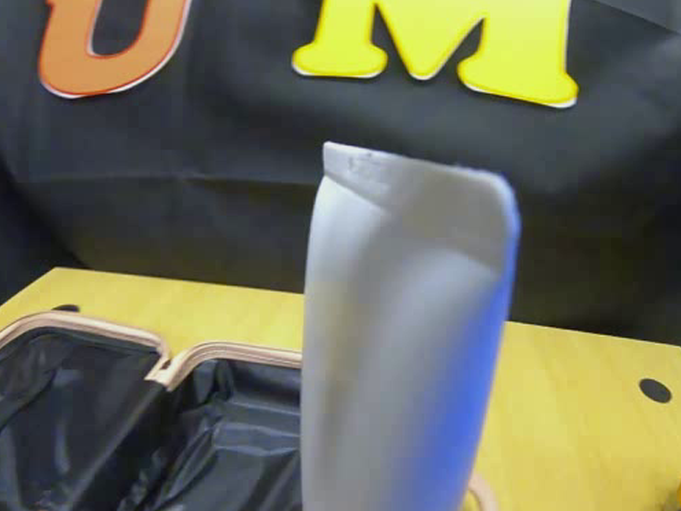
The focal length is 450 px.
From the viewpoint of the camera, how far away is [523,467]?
1.076ft

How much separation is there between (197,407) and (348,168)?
0.358 metres

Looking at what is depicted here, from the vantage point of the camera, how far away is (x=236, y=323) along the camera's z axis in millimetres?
539

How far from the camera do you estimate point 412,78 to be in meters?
0.477

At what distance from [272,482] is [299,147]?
42.3 cm

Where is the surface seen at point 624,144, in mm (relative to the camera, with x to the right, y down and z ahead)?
(346, -180, 453)

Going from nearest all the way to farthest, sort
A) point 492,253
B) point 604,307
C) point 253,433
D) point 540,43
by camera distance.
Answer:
1. point 492,253
2. point 253,433
3. point 540,43
4. point 604,307

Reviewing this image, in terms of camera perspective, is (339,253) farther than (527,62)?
No

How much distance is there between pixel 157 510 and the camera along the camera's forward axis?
250mm

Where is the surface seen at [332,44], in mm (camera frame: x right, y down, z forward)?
(-15, -292, 470)

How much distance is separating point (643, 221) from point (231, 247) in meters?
0.569

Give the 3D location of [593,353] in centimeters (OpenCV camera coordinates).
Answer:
(34.9, 14.0, 51.2)

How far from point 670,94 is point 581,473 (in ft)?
1.753

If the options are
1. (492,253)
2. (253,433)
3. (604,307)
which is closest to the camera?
(492,253)

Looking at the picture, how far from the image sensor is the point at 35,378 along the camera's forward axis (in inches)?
13.14

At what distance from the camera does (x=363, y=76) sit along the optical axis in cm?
48.3

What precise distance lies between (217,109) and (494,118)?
0.338 metres

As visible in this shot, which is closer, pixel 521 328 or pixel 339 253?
pixel 339 253

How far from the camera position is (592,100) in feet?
1.448

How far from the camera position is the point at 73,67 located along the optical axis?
501mm

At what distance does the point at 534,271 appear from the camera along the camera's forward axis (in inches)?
21.50

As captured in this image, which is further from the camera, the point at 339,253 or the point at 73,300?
the point at 73,300

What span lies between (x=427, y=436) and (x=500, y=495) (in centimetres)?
32.9
